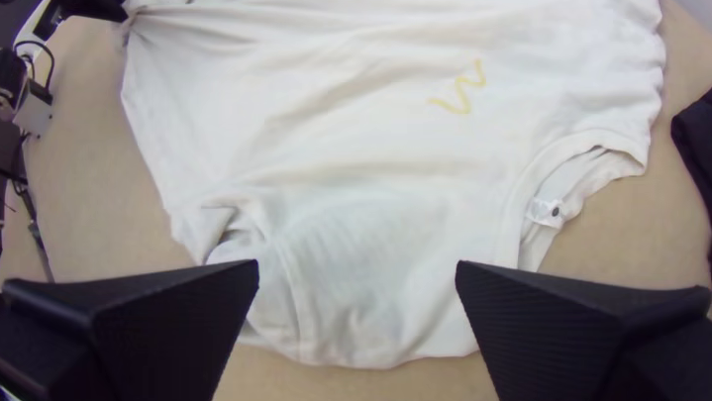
- What's the camera depth reading for the collar at (533, 177)? [inches]
= 8.6
- What's the camera-distance offset of point (483, 77) beyond point (355, 369)? [inches]
= 1.2
- depth of point (520, 50)
[inches]
= 9.6
- Using depth, how far is point (520, 50) from the collar at (533, 177)? [inches]
= 4.5
- depth from camera for point (566, 109)
[inches]
= 8.8
- Which object lies further away from the lens, point (270, 150) or point (360, 294)?
= point (270, 150)
